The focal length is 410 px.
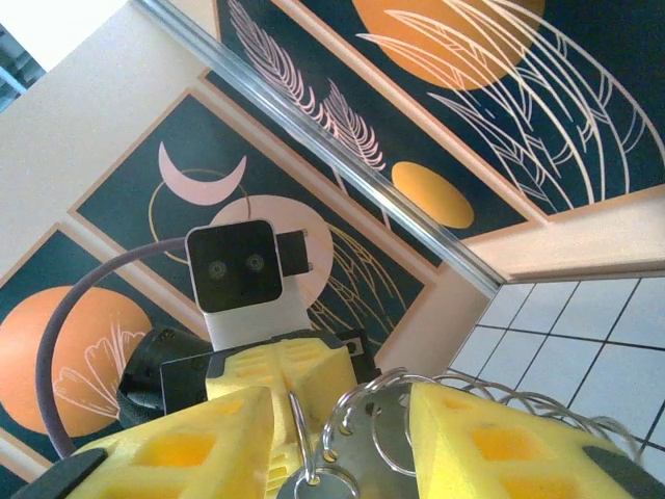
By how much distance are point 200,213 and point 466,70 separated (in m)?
0.532

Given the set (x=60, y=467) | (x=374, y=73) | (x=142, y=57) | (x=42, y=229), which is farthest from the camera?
(x=142, y=57)

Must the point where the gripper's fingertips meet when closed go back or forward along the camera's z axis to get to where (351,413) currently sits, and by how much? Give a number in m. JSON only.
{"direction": "forward", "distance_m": 0.025}

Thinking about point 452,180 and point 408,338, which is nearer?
point 452,180

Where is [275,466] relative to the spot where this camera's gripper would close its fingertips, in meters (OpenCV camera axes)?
(-0.018, 0.027, 0.025)

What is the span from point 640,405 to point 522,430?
17.80 inches

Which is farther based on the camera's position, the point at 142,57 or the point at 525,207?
the point at 142,57

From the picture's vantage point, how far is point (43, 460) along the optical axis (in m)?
0.688

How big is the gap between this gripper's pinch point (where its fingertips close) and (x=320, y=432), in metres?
0.031

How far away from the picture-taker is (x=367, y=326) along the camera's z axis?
0.822m

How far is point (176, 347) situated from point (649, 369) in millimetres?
464

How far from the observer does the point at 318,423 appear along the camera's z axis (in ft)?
0.393

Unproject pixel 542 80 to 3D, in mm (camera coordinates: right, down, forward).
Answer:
(212, -174, 410)

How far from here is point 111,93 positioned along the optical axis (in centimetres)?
77.0

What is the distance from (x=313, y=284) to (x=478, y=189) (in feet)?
1.162

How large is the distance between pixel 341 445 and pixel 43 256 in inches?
31.08

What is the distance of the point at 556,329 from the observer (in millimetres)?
586

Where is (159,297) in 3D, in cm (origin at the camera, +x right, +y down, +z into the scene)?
(-31.7, 8.1, 75.2)

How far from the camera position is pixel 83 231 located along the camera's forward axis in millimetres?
737

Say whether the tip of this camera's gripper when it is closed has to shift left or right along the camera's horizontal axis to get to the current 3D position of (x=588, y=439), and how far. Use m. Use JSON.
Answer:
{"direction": "right", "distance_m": 0.039}

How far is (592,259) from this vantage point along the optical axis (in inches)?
23.40

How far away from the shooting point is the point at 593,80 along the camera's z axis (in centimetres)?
37.6

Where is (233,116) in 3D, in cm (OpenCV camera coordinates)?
(-19.6, -27.1, 81.2)

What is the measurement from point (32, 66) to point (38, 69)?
0.102ft

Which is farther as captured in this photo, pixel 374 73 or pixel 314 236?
pixel 314 236

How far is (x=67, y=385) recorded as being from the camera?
2.316 feet

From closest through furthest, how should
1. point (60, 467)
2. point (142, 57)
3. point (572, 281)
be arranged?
point (60, 467) → point (572, 281) → point (142, 57)
